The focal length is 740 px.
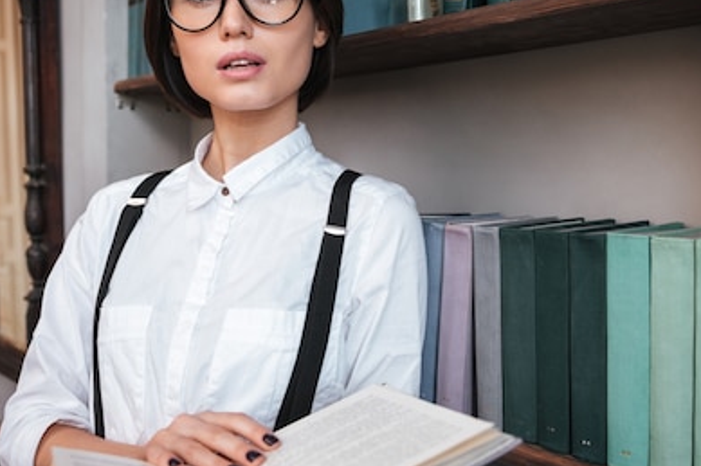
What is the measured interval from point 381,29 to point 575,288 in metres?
0.45

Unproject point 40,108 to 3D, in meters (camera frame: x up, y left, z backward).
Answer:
(0.31, 0.78, -1.84)

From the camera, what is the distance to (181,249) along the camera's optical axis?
1017 mm

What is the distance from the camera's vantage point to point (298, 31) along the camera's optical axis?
3.08ft

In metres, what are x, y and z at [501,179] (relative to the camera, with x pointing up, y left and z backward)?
(0.09, -0.24, -1.17)

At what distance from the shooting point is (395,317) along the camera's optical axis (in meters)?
0.91

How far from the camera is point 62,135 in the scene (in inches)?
72.3

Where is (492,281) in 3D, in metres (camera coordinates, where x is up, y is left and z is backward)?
(-0.06, -0.18, -0.93)

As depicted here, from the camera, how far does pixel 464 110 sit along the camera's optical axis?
1219 millimetres

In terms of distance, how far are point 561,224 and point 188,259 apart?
498mm

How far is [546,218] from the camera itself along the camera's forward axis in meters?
1.04

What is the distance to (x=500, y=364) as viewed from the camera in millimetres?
939

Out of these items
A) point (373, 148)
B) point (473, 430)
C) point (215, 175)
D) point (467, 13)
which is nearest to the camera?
point (473, 430)

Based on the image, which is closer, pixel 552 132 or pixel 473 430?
pixel 473 430

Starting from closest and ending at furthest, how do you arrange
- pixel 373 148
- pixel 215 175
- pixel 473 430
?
pixel 473 430 < pixel 215 175 < pixel 373 148

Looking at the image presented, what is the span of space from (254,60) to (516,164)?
454 millimetres

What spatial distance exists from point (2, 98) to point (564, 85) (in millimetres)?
1708

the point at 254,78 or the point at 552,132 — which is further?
the point at 552,132

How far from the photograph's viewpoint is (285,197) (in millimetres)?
998

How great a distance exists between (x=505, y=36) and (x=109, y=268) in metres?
0.63

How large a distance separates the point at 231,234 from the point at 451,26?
1.30ft

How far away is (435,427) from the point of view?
2.24ft
